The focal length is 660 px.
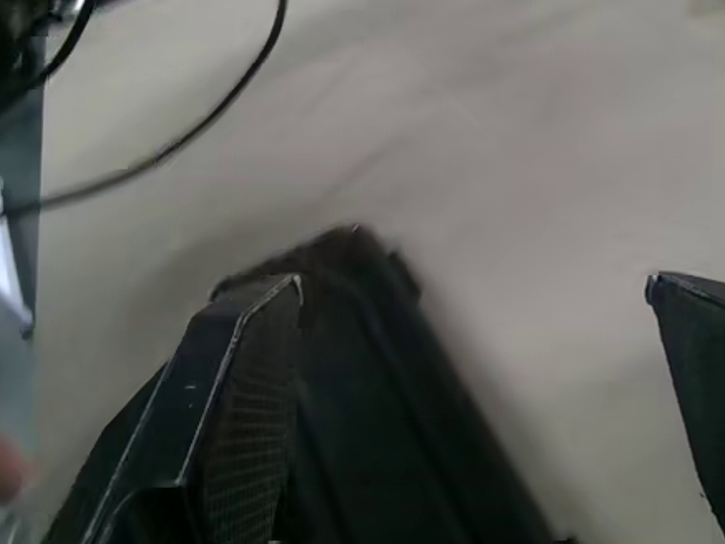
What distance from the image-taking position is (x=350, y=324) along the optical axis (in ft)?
0.886

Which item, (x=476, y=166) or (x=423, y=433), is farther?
(x=476, y=166)

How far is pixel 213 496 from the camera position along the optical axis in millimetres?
63

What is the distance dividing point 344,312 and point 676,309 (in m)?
0.191

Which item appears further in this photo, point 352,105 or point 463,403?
point 352,105

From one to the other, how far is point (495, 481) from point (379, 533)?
1.62 inches

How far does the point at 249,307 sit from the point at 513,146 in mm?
278

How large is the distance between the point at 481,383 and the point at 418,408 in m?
0.029

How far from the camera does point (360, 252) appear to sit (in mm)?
291

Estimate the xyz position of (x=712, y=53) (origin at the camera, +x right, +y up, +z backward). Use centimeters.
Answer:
(19.0, 11.9, -34.3)

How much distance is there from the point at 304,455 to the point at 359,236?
0.102m

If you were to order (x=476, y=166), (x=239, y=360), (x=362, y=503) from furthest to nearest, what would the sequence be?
1. (x=476, y=166)
2. (x=362, y=503)
3. (x=239, y=360)

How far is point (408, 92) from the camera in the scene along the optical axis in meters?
0.392

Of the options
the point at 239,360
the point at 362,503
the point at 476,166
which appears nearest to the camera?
the point at 239,360

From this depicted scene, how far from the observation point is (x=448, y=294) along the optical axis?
0.282 m

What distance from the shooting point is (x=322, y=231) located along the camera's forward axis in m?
0.331

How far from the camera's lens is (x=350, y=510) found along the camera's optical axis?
22.2cm

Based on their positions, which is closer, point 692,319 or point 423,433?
point 692,319

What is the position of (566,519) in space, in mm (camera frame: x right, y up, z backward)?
(65, -78, -206)

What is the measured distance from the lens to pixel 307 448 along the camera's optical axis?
0.241 meters

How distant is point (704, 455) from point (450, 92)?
12.82 inches

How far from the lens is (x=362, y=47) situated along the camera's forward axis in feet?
1.432

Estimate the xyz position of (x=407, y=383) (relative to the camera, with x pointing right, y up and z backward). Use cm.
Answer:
(1.7, -4.1, -24.4)
